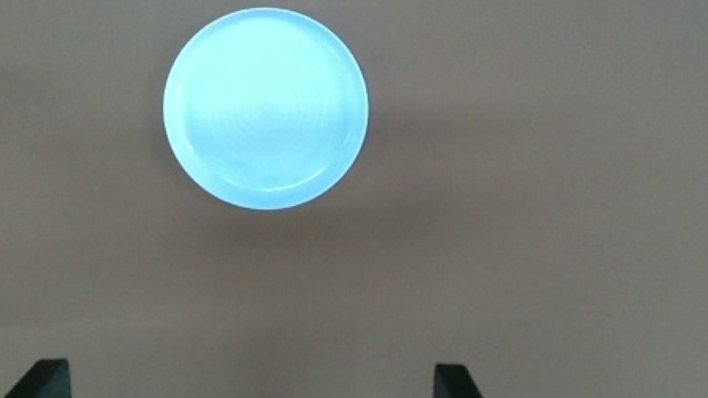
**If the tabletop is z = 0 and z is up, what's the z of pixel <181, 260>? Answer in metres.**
It's 0.000 meters up.

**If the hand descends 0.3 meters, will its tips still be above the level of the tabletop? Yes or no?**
Yes

